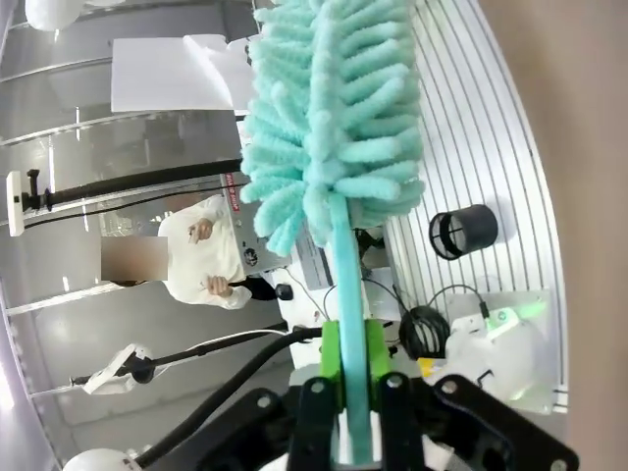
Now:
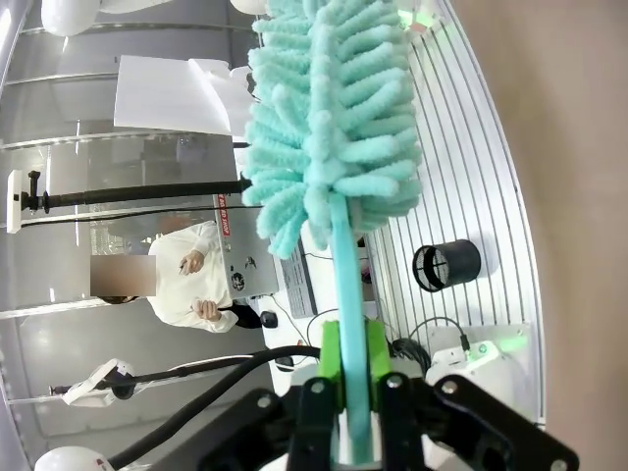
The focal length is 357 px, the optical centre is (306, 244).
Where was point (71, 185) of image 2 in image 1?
[75, 172]
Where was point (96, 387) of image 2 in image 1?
[116, 374]
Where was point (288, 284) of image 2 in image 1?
[302, 256]
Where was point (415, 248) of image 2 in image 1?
[430, 216]
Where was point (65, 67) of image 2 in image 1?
[59, 56]
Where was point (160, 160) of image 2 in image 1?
[163, 138]
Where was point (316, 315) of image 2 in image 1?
[332, 286]
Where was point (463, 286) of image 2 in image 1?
[480, 252]
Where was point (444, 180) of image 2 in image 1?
[457, 143]
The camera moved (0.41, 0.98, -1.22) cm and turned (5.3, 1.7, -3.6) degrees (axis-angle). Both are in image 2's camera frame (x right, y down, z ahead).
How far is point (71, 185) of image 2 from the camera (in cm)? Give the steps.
Same point in image 1: (75, 172)
Lens distortion: too large to triangulate
Depth by eye ≈ 215.6 cm
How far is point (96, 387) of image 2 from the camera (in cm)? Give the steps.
Same point in image 1: (116, 374)
Lens distortion: too large to triangulate
Depth by eye ≈ 88.1 cm
